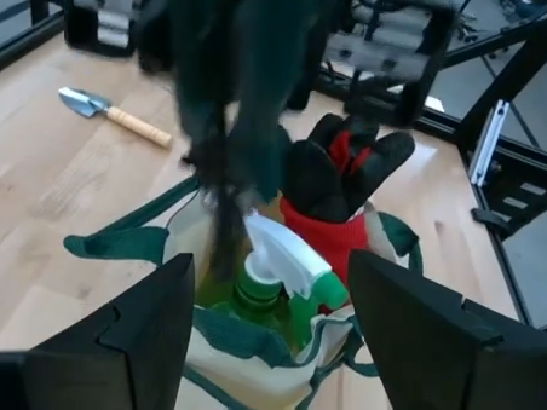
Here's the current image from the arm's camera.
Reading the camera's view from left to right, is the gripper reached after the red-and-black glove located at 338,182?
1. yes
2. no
2
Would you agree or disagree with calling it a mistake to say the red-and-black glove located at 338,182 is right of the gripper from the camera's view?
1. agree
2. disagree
2
